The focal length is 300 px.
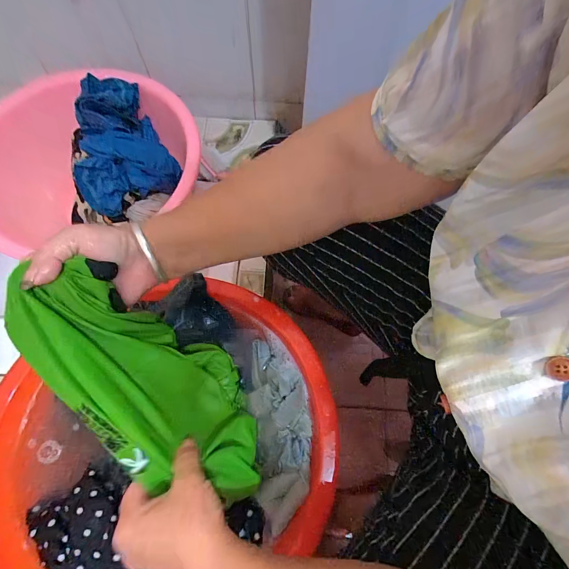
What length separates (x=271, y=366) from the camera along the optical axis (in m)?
0.406

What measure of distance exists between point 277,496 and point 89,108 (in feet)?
2.133

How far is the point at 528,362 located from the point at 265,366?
30.8 centimetres

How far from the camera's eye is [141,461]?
0.248 meters

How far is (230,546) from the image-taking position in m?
0.200

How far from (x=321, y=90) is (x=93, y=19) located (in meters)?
0.463

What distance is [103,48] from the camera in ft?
2.080

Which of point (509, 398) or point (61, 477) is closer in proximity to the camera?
point (509, 398)

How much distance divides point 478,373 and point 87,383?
290 millimetres

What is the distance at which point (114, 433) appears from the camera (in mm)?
247

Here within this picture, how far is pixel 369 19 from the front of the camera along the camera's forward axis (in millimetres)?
333

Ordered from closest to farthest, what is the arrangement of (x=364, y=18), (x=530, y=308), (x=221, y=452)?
(x=530, y=308)
(x=221, y=452)
(x=364, y=18)

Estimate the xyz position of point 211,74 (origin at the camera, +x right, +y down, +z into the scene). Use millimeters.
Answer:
(-148, -422, 644)

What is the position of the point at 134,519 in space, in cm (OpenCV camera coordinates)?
(-11.3, 17.9, 21.6)

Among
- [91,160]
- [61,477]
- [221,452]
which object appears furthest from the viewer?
[91,160]

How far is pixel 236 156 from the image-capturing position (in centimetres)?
66.8

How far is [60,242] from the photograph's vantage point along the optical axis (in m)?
0.249

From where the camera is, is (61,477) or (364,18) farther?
(61,477)

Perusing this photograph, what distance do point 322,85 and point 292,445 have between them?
18.78 inches

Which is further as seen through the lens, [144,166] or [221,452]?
[144,166]

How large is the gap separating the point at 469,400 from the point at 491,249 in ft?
0.295

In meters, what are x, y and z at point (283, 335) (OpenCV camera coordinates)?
(0.000, 0.074, 0.413)

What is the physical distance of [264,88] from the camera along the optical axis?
2.217ft
